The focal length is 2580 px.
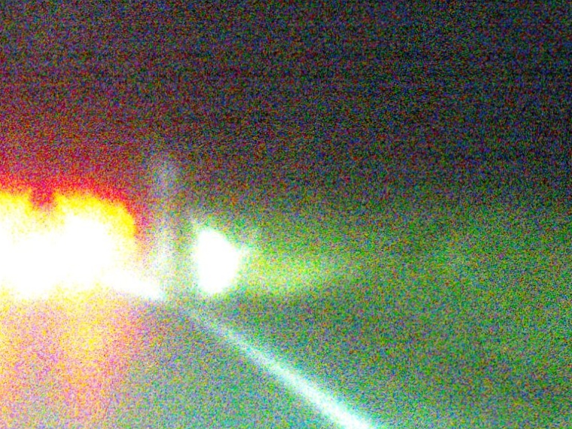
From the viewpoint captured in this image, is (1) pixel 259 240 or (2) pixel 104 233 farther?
(1) pixel 259 240

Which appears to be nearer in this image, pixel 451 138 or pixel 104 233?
pixel 104 233

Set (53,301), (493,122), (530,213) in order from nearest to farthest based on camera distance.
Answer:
(53,301) < (530,213) < (493,122)

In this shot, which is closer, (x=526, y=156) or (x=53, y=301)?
(x=53, y=301)

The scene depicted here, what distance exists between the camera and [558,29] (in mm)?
48194

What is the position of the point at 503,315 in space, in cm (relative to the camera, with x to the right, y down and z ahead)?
(289, 134, 3466)

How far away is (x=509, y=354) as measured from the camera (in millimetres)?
29204

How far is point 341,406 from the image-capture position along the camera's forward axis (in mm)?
19401

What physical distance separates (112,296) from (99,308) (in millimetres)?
270

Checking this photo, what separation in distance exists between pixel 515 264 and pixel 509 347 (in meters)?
8.49

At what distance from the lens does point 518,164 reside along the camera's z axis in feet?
153

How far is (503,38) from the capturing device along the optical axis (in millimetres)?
47199

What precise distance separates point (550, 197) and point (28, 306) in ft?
40.7

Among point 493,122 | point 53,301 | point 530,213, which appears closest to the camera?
point 53,301

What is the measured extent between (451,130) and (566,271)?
547 inches

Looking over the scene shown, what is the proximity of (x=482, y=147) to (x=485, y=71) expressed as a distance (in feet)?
4.57

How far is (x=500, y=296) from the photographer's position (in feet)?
121

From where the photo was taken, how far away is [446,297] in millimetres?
39379

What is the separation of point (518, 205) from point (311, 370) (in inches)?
791

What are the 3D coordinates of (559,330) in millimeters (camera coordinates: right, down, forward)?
(3231, 1370, 30767)

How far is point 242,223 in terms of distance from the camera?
144 ft

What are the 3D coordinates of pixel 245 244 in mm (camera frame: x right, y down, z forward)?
(-685, 514, 43819)

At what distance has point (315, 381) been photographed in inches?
855
